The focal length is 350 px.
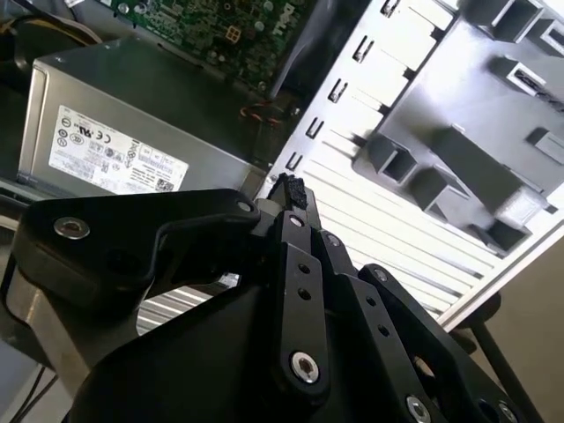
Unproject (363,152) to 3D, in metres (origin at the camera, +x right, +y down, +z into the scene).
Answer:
(0.087, -0.062, 0.370)

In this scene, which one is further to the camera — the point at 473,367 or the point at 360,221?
the point at 360,221

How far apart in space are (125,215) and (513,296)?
6.468ft

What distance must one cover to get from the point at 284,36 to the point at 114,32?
0.506ft

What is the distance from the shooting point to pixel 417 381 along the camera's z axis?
71mm

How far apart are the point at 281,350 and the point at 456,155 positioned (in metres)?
0.320

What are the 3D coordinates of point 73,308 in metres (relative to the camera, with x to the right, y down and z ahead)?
(-0.040, 0.019, 0.066)

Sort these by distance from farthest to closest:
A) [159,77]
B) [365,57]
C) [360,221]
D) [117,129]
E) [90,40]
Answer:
[360,221], [90,40], [159,77], [117,129], [365,57]

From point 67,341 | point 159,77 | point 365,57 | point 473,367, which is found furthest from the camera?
point 159,77

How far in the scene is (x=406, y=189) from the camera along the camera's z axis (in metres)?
0.389

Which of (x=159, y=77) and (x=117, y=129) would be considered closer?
(x=117, y=129)

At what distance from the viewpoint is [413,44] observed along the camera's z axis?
0.317m

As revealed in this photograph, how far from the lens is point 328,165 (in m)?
0.381

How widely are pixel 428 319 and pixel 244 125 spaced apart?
198mm

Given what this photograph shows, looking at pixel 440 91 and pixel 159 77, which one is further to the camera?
pixel 440 91

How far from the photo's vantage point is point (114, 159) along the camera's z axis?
0.699 ft

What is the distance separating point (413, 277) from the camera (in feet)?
1.537

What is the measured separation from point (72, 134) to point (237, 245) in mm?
157

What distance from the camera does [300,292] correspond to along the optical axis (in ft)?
0.275

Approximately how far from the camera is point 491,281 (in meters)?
0.473

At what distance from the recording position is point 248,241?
110mm

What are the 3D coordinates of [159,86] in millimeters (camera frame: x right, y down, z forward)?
(-84, -86, 240)

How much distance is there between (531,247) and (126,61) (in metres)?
0.497
